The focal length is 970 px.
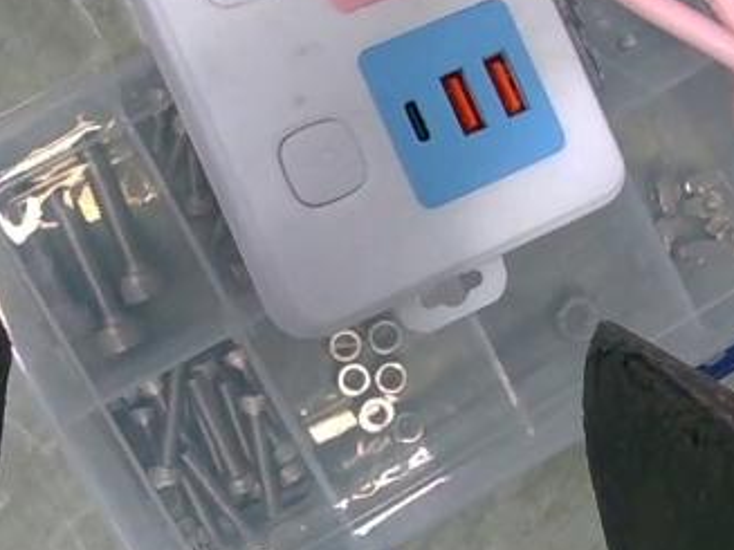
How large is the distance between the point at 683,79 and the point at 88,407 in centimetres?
19.3

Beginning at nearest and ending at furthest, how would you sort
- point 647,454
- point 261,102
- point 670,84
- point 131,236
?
point 647,454 < point 261,102 < point 131,236 < point 670,84

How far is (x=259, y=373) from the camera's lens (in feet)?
0.892

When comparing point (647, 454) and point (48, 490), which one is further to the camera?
point (48, 490)

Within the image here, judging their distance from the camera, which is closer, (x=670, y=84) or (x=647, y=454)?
(x=647, y=454)

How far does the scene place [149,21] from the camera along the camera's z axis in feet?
0.600

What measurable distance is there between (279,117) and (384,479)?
5.05 inches

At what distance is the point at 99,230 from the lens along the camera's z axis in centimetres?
25.5

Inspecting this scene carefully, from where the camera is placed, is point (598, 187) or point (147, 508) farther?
point (147, 508)

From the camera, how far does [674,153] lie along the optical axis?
28.4cm

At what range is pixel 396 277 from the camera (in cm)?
18.9

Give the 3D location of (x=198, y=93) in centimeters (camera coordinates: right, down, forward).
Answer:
(-3.2, -3.4, 18.1)

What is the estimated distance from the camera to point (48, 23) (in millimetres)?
252

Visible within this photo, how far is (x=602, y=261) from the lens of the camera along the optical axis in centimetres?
28.3

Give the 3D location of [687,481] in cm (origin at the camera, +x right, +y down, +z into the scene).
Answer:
(3.4, 2.2, 10.6)

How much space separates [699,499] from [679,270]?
0.194 metres

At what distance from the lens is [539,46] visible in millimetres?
197

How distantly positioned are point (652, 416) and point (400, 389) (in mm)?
162

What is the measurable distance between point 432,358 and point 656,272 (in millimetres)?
70

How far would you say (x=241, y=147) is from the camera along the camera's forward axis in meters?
0.183

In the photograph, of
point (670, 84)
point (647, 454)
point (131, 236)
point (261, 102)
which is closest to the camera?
point (647, 454)

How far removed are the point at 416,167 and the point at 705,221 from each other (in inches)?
5.30

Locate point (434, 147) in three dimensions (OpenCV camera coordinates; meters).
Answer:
(0.013, -0.025, 0.191)
